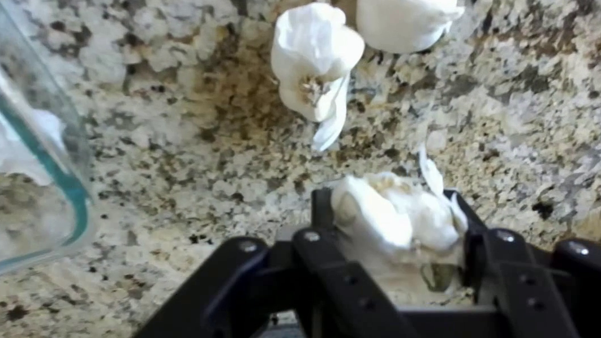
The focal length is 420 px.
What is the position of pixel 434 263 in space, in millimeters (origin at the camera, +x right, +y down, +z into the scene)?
(47, 33, 143)

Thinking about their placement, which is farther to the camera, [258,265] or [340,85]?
[340,85]

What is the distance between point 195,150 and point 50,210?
0.332 feet

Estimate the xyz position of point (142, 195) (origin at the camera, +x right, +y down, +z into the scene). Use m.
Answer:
(-0.098, 0.016, 0.261)

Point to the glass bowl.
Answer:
(68, 184)

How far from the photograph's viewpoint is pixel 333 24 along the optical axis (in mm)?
179

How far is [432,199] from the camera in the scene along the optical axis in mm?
152

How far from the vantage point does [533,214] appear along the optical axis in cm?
29.2

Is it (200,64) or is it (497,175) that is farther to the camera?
(497,175)

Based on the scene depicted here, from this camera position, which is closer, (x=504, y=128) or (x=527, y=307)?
(x=527, y=307)

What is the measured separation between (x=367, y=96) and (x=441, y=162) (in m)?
0.069

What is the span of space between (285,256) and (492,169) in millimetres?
198

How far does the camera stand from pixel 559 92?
24.3cm

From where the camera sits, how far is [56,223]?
0.876 feet

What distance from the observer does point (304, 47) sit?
0.600 ft

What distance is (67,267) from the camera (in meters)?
0.288

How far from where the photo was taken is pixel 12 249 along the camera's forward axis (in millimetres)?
275

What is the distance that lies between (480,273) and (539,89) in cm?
16.0
